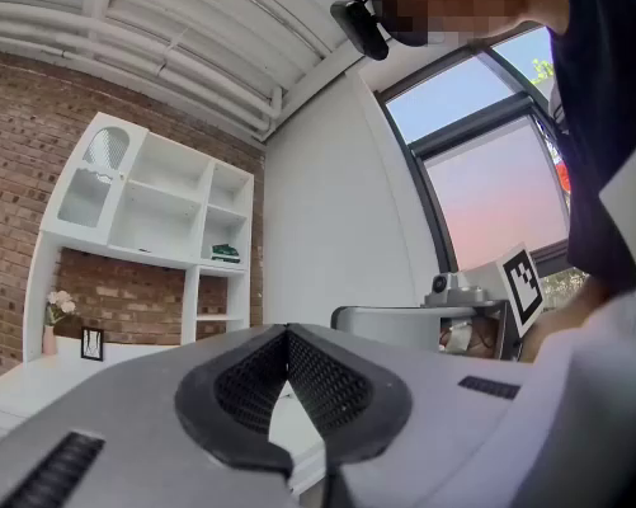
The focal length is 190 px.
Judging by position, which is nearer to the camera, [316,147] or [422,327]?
[422,327]

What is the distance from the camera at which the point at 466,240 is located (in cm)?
96.4

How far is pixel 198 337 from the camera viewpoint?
3.339 feet

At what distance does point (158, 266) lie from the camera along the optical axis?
89.3cm

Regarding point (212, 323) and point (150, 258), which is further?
point (212, 323)

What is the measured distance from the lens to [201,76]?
0.933 metres

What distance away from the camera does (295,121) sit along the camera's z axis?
1545mm

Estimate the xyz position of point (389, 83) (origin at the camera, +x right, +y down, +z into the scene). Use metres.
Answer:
(0.654, -1.383, 1.212)

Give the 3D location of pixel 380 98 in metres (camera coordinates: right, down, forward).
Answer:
(0.554, -1.232, 1.249)

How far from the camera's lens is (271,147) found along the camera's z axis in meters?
1.732

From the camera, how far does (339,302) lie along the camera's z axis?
3.433 feet

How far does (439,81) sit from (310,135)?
44.44 inches

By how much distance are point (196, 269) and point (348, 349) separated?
95.9cm

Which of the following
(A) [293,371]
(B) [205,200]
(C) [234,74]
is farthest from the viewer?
(C) [234,74]

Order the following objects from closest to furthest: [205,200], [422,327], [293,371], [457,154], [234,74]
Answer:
1. [293,371]
2. [422,327]
3. [205,200]
4. [457,154]
5. [234,74]

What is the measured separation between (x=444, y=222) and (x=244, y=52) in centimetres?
200.2

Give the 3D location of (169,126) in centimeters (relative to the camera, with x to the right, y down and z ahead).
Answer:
(-114.4, -98.2, 101.9)

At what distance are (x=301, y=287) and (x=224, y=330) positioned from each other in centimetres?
59.5

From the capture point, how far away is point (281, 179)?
60.15 inches

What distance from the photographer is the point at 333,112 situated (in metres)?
1.269

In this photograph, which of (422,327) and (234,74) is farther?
(234,74)

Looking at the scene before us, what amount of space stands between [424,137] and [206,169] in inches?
56.40

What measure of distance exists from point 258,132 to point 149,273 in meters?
1.487
